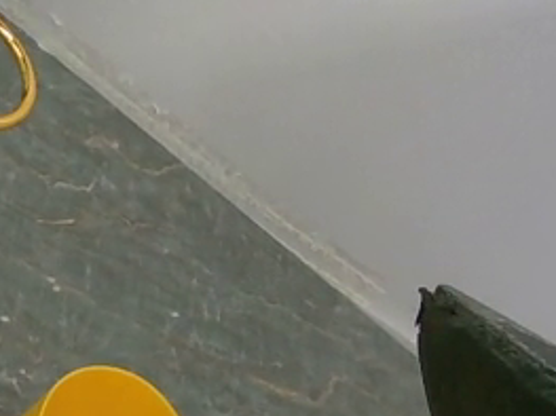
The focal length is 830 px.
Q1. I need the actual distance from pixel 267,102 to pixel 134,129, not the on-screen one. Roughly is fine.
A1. 12 centimeters

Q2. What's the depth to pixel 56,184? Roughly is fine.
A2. 64 centimeters

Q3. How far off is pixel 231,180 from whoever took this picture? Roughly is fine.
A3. 77 centimeters

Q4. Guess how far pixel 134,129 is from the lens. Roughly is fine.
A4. 74 centimeters

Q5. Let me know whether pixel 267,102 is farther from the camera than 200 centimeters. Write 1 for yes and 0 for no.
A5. 0

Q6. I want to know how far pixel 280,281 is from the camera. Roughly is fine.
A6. 76 centimeters

